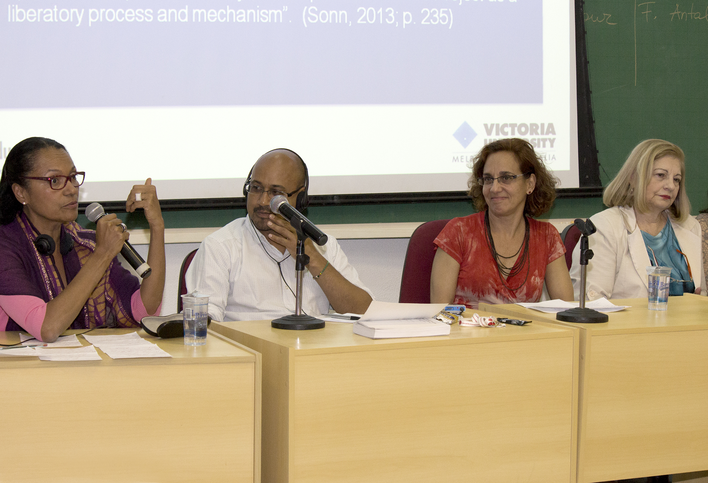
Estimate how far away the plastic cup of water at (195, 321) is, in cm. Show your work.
Edges: (195, 291), (195, 345)
Real size ~ 14.4 cm
Size in the image = 345 - 291 = 54 px
Focal length ~ 1770 px
Distance from the camera = focal length * real size / size in the image = 1770 * 14.4 / 54 = 472.0 cm
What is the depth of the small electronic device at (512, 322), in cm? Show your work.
Edges: (496, 317), (531, 322)
Real size ~ 9.8 cm
Size in the image = sqrt((531 - 496)**2 + (322 - 317)**2) = 35 px
Distance from the camera = focal length * real size / size in the image = 1770 * 9.8 / 35 = 495.6 cm
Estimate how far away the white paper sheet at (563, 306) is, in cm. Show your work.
Edges: (524, 306), (628, 306)
Real size ~ 30.7 cm
Size in the image = 628 - 524 = 104 px
Distance from the camera = focal length * real size / size in the image = 1770 * 30.7 / 104 = 522.5 cm
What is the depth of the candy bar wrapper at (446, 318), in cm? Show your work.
Edges: (436, 314), (457, 322)
Real size ~ 6.2 cm
Size in the image = sqrt((457 - 436)**2 + (322 - 314)**2) = 22 px
Distance from the camera = focal length * real size / size in the image = 1770 * 6.2 / 22 = 498.8 cm
